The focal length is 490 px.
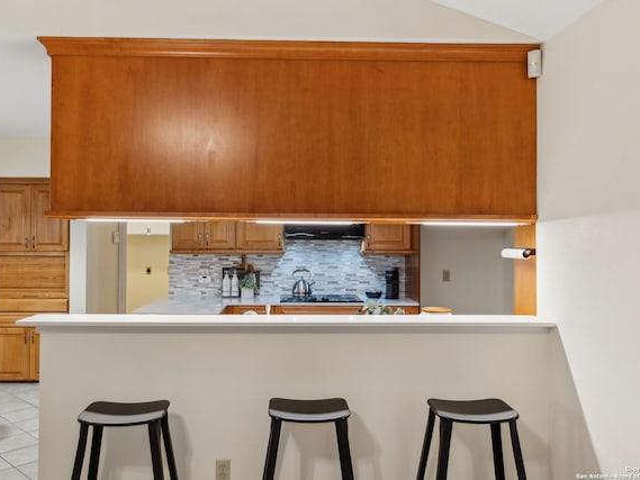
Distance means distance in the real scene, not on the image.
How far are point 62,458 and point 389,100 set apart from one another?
2.33 meters

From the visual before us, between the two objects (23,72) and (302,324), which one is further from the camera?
(23,72)

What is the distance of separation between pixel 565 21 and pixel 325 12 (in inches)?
43.3

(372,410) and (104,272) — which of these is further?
(104,272)

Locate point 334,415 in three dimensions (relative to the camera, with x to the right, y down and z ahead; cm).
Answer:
(6, 73, 206)

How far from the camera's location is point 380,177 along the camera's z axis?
2.47m

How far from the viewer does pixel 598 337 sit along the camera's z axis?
2060 millimetres

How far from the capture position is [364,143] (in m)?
2.47

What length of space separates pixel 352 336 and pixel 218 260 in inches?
129

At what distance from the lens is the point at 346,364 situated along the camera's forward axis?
2.39 m

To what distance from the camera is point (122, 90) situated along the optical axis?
2.42 metres

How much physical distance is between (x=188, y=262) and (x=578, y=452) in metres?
4.19

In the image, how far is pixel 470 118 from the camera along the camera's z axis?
249 centimetres

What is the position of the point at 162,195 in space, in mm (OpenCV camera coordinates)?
(-775, -222, 2418)

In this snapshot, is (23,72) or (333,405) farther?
(23,72)

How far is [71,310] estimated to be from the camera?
4.89 m

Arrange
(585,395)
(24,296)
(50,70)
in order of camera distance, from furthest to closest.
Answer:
(24,296)
(50,70)
(585,395)

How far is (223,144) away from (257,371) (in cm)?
112

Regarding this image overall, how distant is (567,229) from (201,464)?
2027mm

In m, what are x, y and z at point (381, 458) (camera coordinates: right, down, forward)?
(0.30, 1.05, 2.38)

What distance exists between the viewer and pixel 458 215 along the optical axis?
8.15 feet

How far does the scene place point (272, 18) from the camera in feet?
7.86

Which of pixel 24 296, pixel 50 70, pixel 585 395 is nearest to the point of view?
pixel 585 395
